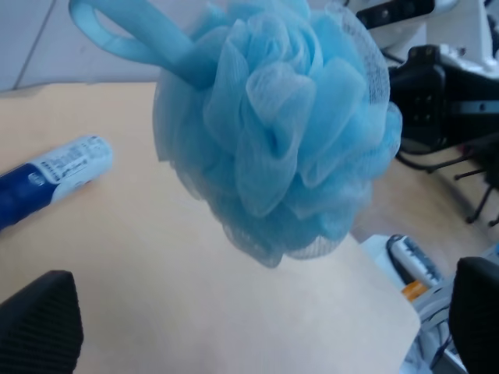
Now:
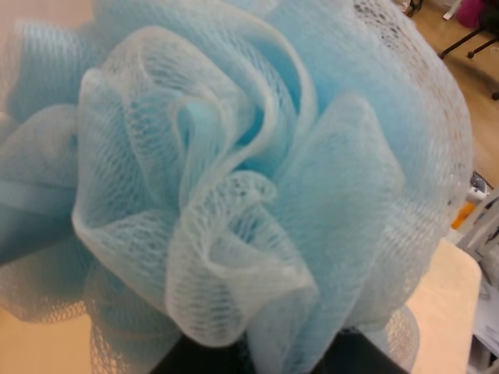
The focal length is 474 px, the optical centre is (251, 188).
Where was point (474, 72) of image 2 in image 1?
[455, 193]
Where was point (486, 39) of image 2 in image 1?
[473, 167]
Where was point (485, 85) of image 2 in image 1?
[462, 207]
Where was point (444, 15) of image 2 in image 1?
hidden
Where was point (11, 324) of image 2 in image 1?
[64, 215]
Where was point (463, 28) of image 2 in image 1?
[455, 152]
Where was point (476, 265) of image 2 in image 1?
[419, 318]
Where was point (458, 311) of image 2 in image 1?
[396, 343]
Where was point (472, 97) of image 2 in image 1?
[448, 213]
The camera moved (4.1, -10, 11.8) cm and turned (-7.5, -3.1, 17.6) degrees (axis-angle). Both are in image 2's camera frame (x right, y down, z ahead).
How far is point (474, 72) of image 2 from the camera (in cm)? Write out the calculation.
Match in image 1: (455, 193)
Lens distortion: small
Without the rotation = (455, 193) rotated by (7.5, 3.1, -17.6) degrees = (471, 62)
Parallax in y = 62 - 72 = -10 px
Pixels from centre = 62 - 188 = -126 px
Depth = (focal length * move down - pixels from centre * move ahead) / parallax = (474 * (-10) - (-126) * 11.8) / (-10) = (-4740 - (-1486.8)) / (-10) = -3253.2 / (-10) = 325.3 cm
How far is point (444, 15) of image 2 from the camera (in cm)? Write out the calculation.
Match in image 1: hidden, so can't triangulate
Depth: about 359.2 cm
